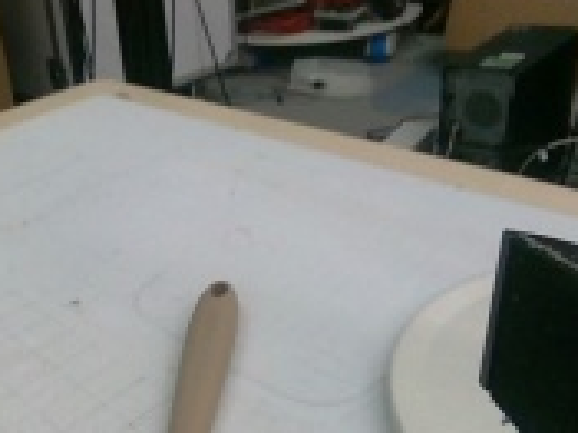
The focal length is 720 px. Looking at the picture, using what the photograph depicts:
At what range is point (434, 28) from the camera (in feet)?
10.905

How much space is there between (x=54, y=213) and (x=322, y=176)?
190mm

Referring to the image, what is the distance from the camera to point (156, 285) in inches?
15.78

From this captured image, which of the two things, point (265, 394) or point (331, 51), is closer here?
point (265, 394)

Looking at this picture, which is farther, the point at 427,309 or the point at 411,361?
the point at 427,309

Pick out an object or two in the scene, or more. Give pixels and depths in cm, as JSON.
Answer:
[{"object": "spatula handle", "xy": [196, 411], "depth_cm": 29.7}]

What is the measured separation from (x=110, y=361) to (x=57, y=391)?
31 millimetres

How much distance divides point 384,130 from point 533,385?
2326 mm

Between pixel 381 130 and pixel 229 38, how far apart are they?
2.505 feet

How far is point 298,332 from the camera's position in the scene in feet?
1.181

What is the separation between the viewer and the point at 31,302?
1.266ft

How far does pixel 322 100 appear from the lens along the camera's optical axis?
264.9cm

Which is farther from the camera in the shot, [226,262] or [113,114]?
[113,114]

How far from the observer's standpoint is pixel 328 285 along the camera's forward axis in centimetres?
39.8

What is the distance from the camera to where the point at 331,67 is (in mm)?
2915

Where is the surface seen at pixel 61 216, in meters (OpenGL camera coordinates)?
(-0.158, 0.000, -0.481)

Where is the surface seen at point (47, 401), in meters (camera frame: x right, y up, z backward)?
(-0.110, -0.085, -0.314)

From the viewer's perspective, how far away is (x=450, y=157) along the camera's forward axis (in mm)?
1805
